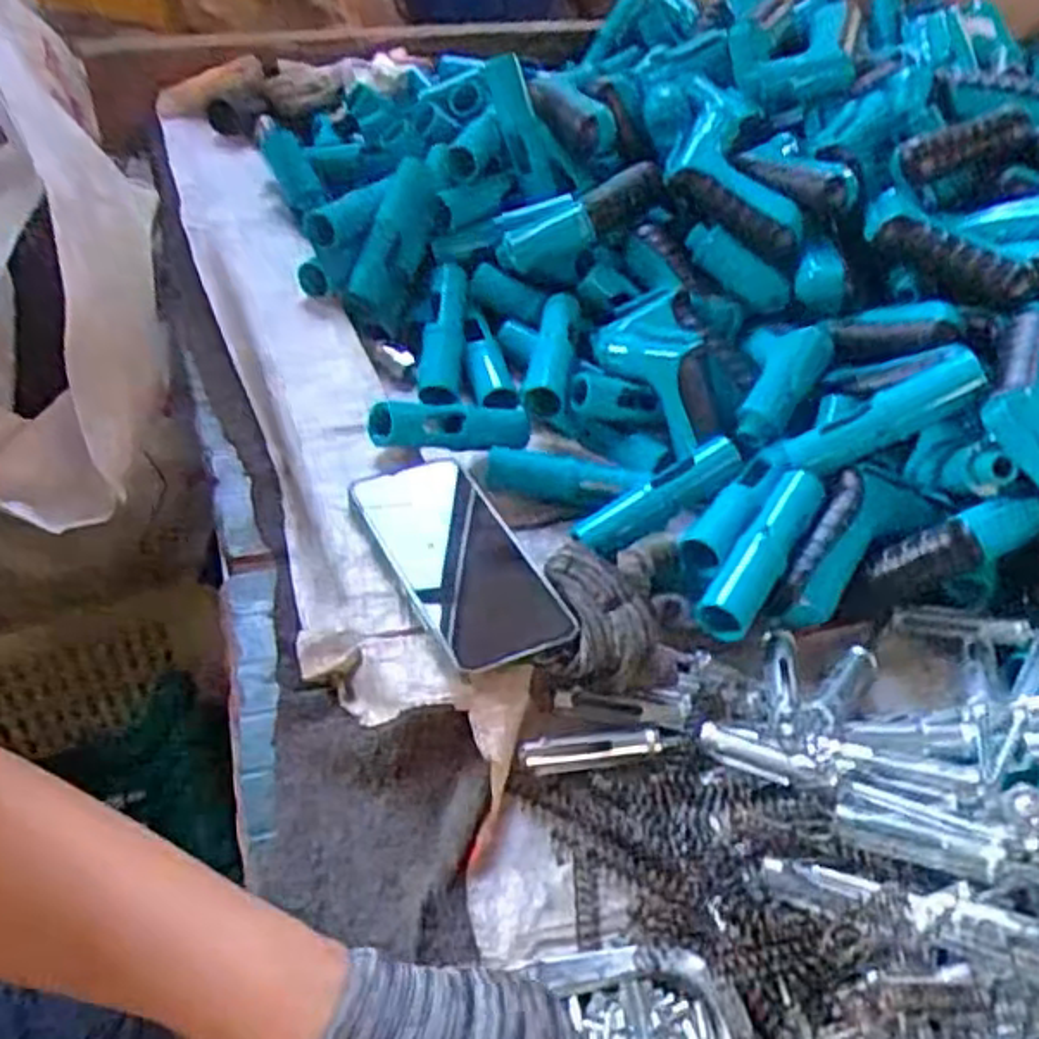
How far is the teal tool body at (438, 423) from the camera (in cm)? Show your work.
Endpoints: (367, 423), (530, 430)
True size ≈ 10.9 cm
Apparent size = sqrt((530 - 367)^2 + (430 - 423)^2) = 163 px
Focal length ≈ 980 px
Depth = focal length * true size / apparent size = 980 * 10.9 / 163 = 65.5 cm
